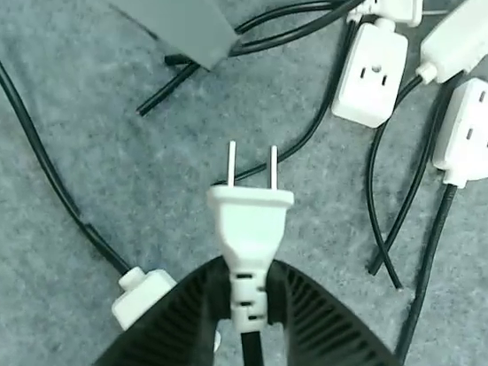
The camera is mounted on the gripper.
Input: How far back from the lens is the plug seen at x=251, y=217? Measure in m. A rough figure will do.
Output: 0.11
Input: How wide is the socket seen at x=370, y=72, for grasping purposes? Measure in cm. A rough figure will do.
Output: 3
